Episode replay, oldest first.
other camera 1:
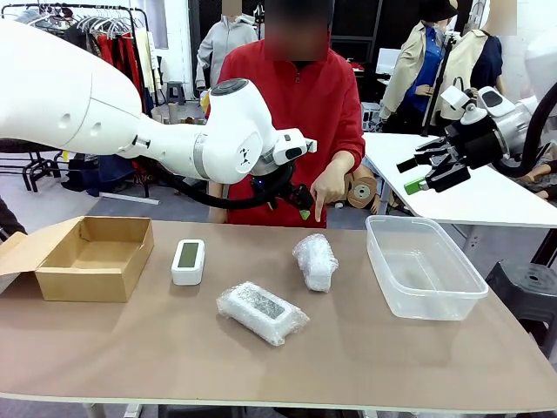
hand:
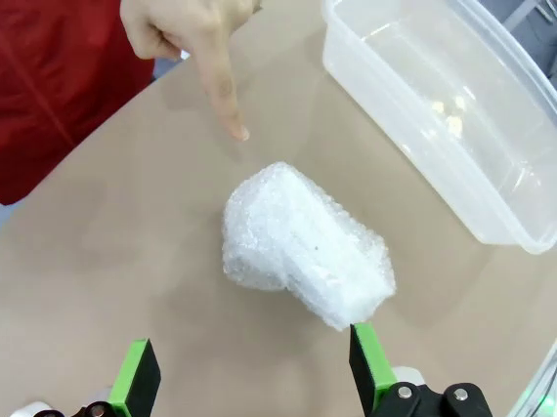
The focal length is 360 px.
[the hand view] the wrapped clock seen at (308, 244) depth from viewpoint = 26.2 cm
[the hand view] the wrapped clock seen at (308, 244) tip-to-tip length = 14.8 cm
